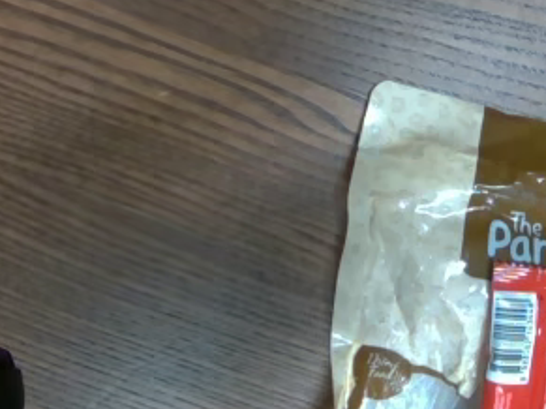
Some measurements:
[request] What distance separates point [310, 38] from the camera? Measure in centimetres.
[reply] About 22.6 centimetres
[request] Point [479, 400] is how far from point [310, 38]? Measure in centimetres.
[reply] About 14.7 centimetres
[request] Report the depth value at point [25, 128]. Measure in centimetres.
[reply] About 24.1 centimetres
[request] Need depth of point [182, 304] from the camera. Measure in centimetres.
[reply] About 24.9 centimetres
